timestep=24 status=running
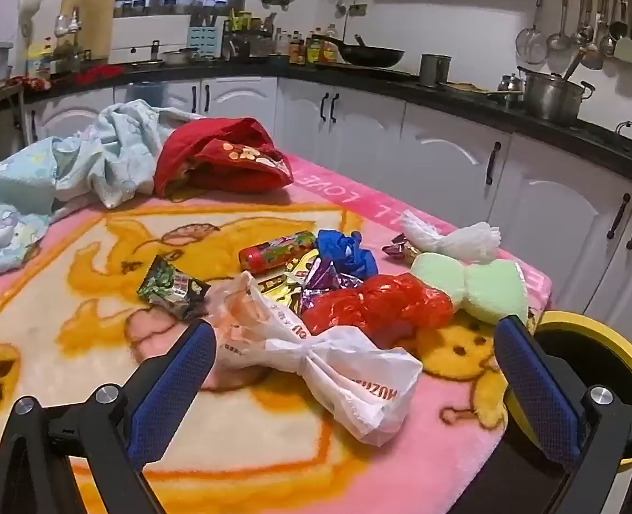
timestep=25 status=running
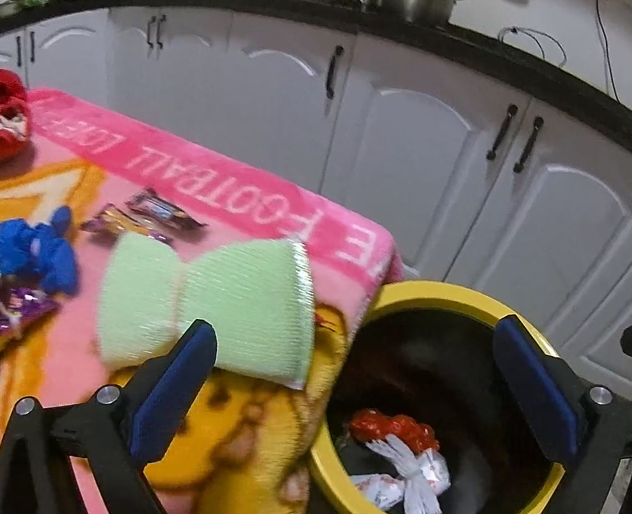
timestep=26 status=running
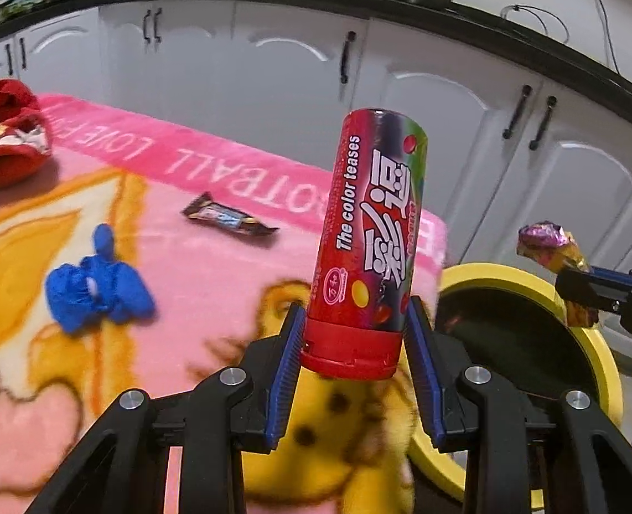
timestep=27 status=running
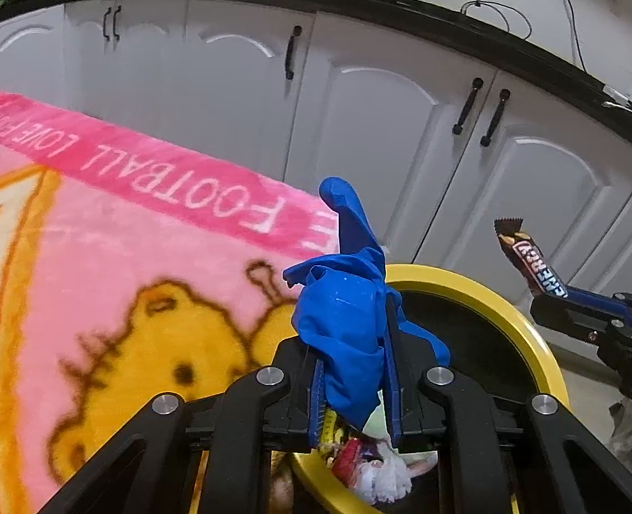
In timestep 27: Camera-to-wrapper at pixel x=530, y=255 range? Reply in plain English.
Depth: 6.0 inches.
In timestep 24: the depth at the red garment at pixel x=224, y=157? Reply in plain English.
The depth is 19.2 inches.
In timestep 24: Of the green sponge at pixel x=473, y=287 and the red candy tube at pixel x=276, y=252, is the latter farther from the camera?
yes
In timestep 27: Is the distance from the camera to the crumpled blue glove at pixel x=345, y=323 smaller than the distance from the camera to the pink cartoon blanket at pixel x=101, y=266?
yes
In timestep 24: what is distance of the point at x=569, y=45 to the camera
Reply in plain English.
34.0 inches.
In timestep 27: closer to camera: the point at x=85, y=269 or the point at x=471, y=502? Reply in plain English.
the point at x=471, y=502
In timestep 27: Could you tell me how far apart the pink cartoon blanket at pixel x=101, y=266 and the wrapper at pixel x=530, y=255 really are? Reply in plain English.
roughly 10.9 inches
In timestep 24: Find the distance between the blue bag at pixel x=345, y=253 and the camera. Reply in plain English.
Approximately 15.1 inches.
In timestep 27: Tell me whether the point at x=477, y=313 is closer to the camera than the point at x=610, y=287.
yes
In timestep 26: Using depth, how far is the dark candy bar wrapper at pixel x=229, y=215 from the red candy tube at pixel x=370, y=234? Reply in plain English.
It's about 7.5 inches.
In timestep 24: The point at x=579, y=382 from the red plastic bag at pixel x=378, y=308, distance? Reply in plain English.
8.3 inches or so.
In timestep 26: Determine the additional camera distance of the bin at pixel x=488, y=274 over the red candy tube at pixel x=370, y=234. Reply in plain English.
Approximately 9.6 inches.
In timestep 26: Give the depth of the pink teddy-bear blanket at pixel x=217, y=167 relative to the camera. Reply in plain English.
Close to 13.5 inches.
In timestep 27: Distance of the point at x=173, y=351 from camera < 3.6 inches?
no
